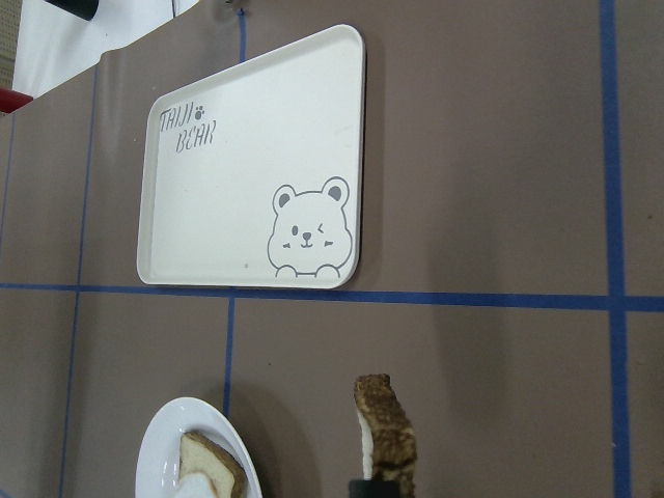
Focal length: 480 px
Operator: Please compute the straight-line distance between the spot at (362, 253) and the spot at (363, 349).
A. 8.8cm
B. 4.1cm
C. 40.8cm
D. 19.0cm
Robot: A
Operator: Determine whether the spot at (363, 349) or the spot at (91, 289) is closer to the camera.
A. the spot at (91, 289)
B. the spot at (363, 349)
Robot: B
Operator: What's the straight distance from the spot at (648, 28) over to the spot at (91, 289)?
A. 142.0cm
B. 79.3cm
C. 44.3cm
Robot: B
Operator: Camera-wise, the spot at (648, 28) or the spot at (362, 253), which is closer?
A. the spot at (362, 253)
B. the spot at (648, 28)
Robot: B
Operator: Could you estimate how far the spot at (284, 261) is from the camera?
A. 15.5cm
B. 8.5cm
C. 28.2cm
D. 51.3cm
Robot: D
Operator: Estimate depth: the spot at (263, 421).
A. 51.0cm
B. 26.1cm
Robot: A
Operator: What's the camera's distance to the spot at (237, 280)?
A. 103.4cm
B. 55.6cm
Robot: B
